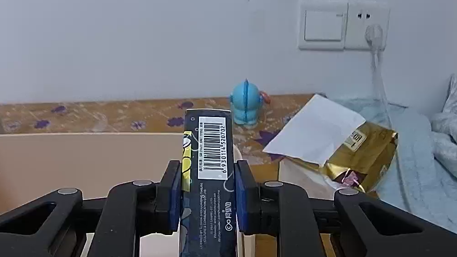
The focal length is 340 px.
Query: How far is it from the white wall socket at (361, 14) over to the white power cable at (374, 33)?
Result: 41 mm
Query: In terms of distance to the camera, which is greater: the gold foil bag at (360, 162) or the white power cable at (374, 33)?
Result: the white power cable
